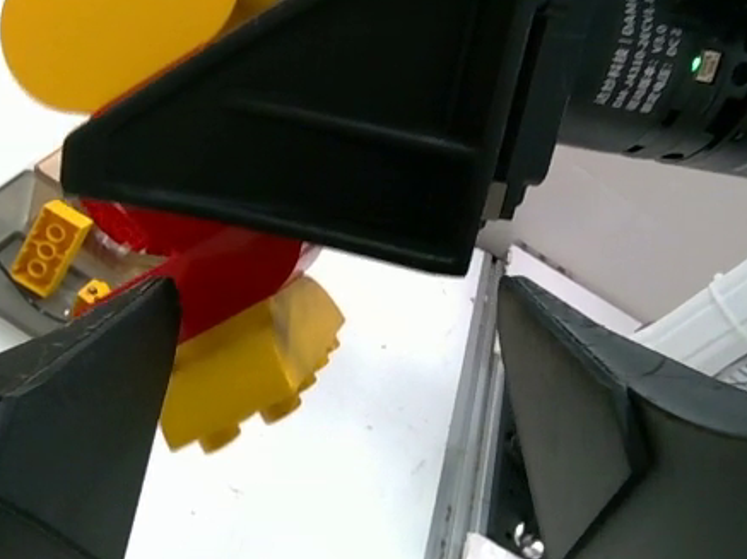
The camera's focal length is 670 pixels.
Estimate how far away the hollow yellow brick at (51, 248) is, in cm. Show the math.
Real size ≈ 3.6 cm
Edge pixels: (28, 235), (72, 261)
Size in pixels = √((72 − 28)² + (261 − 235)²) = 51 px
Depth = focal length × real size / size in pixels = 670 × 3.6 / 51 = 47.3 cm
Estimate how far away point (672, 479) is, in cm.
6.5
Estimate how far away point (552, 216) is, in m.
0.823
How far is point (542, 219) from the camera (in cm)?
82.9
